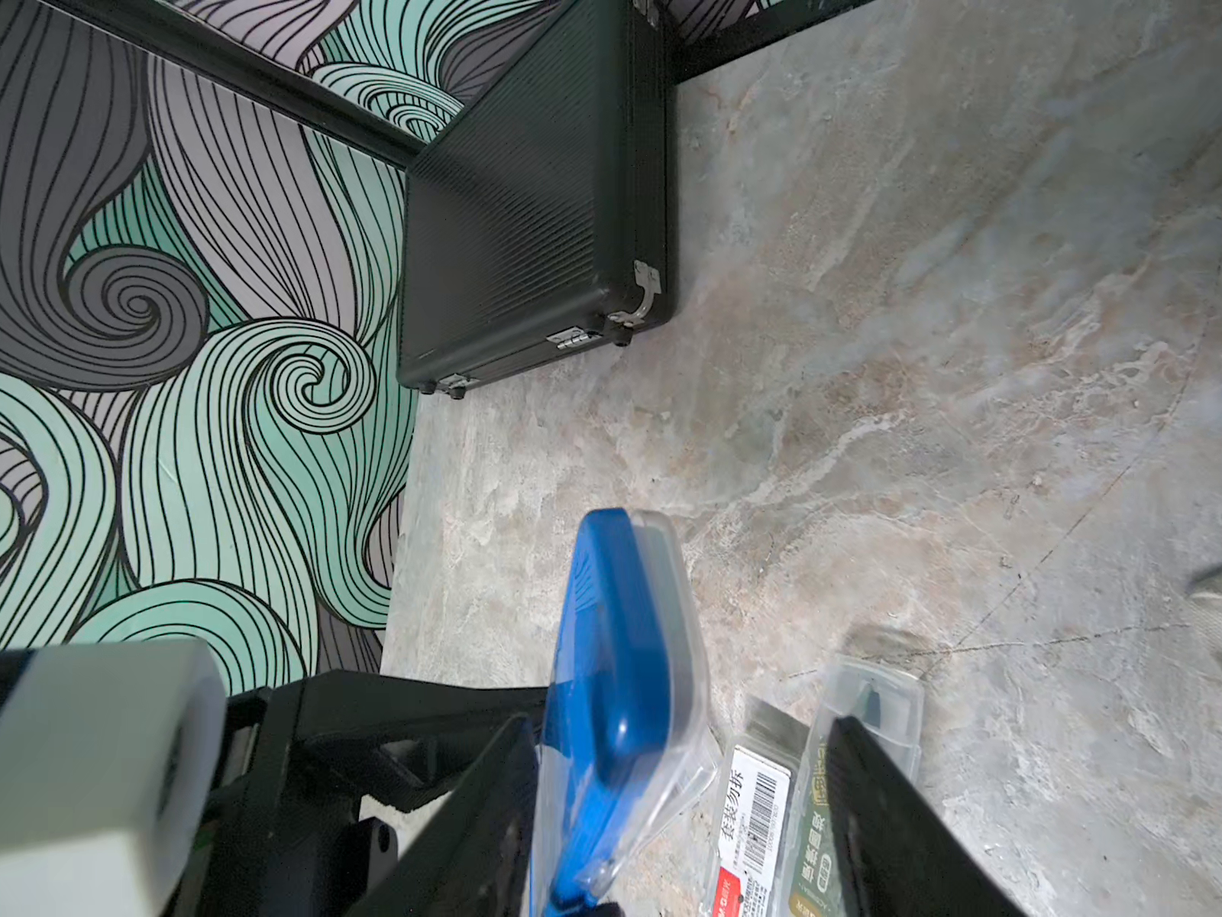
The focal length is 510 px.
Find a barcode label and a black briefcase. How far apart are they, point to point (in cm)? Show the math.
Barcode label: pixel (758, 788), depth ~ 24.8 cm
Black briefcase: pixel (539, 189), depth ~ 34.0 cm
Offset across the image ~ 33.9 cm
Depth offset = 34.0 - 24.8 = 9.2 cm
Total distance = sqrt(offset across the image**2 + depth offset**2) = sqrt(33.9**2 + 9.2**2) = 35.1 cm
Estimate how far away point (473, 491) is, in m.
0.49
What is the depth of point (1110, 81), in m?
0.20
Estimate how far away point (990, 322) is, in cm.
21.7
